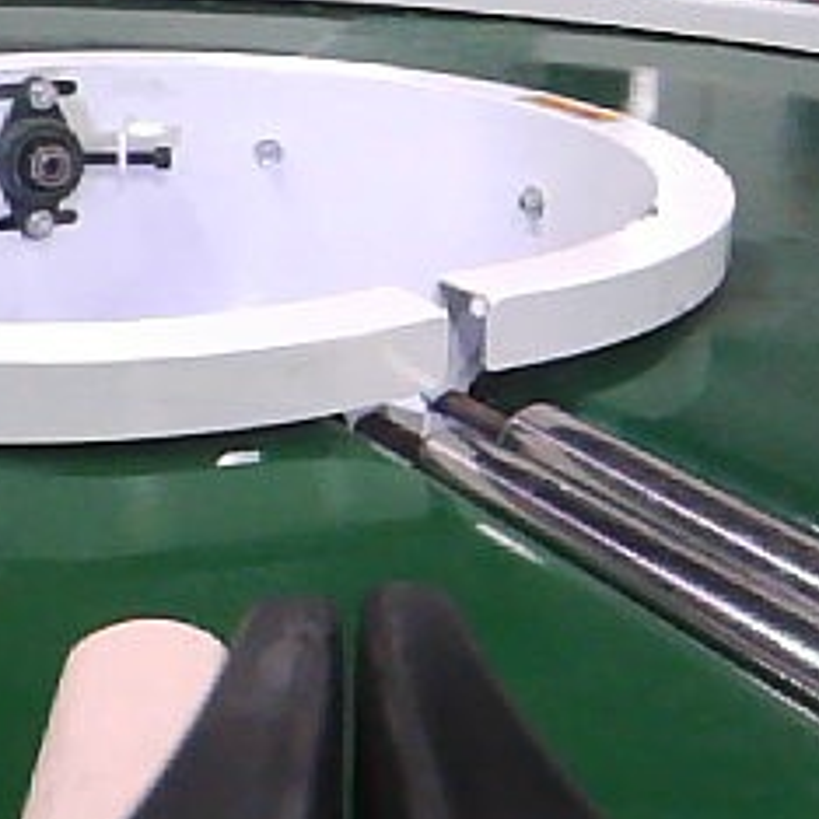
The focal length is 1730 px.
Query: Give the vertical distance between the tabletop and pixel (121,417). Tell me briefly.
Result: It's 1.7 centimetres up.
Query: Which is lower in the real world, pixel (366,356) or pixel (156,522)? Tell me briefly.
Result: It's pixel (156,522).
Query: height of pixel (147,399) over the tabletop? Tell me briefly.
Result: Its height is 2.3 centimetres.
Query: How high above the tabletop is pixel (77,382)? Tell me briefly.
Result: Its height is 3.1 centimetres.
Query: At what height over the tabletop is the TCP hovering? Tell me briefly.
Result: The drop is 19.6 centimetres.
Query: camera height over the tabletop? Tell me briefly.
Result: It's 26.2 centimetres up.
